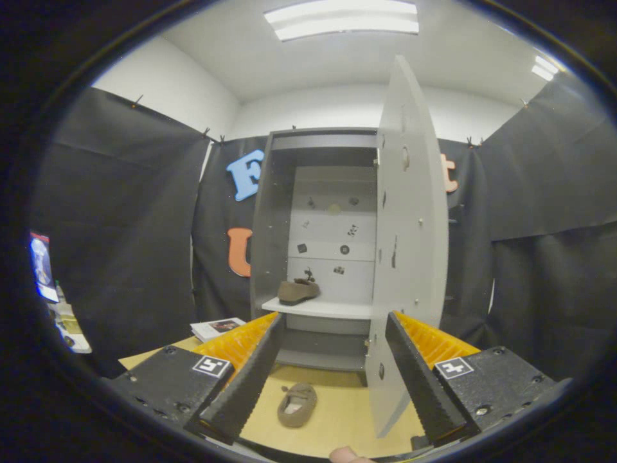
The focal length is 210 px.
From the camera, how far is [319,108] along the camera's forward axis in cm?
145.4

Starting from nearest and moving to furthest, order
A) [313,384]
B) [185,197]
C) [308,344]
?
[313,384], [308,344], [185,197]

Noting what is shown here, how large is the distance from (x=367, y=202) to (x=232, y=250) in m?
0.776

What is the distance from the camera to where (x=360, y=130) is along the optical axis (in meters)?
0.602

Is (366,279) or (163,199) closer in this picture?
(366,279)

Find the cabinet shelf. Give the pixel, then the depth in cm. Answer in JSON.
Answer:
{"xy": [318, 308], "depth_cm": 58.4}

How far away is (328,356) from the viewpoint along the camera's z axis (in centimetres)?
57.1

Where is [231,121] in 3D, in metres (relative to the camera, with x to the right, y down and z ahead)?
(-0.792, -1.218, 1.649)

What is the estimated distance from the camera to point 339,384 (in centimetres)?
50.9

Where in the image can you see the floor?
[334,424]

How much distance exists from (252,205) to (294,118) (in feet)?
3.282

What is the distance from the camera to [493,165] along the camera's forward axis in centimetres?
72.4

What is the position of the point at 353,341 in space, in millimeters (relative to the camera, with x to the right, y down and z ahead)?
(159, 488, 681)

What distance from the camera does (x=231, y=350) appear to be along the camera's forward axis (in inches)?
3.49

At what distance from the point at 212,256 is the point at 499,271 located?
160.5 centimetres

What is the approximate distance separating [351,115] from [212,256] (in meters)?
1.518

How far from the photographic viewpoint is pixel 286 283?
0.606 metres

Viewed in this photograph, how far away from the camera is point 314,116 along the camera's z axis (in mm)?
1449

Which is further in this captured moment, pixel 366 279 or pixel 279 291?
pixel 366 279
